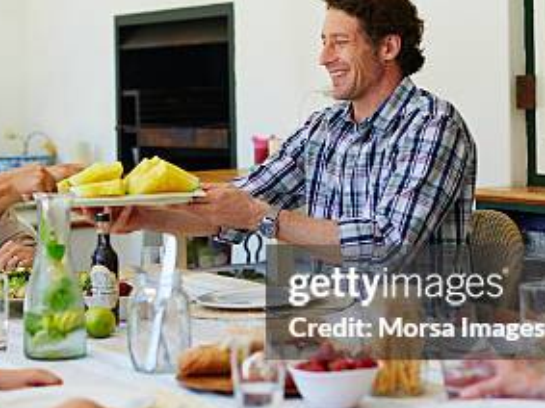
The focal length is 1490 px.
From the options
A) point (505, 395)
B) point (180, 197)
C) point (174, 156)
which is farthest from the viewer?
point (174, 156)

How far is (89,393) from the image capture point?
2133 mm

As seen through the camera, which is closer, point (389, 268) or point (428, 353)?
point (428, 353)

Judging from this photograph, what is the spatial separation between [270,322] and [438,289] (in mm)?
425

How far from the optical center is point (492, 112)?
468 centimetres

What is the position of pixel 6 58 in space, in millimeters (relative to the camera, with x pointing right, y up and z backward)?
(-1397, 766, -7769)

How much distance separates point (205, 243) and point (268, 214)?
2439 mm

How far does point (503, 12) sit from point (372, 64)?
4.17 ft

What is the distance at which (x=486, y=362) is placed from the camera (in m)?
2.16

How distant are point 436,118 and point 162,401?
1478mm

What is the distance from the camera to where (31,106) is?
25.6ft

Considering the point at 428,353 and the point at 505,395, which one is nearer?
the point at 505,395

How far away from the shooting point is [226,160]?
6.17 meters

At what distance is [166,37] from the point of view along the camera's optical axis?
6.46 m

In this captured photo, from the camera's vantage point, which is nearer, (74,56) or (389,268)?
(389,268)

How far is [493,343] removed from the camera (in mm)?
2485

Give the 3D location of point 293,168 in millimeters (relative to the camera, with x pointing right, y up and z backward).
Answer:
(52, 88, -3689)

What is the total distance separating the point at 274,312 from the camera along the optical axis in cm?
283

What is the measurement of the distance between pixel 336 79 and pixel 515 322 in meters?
1.07

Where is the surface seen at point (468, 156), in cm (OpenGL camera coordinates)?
(44, 11, -340)

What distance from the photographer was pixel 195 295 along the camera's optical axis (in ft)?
10.4

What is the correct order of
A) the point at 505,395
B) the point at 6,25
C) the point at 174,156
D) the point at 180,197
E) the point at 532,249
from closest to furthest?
the point at 505,395 → the point at 180,197 → the point at 532,249 → the point at 174,156 → the point at 6,25

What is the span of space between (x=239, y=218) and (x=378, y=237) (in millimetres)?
314
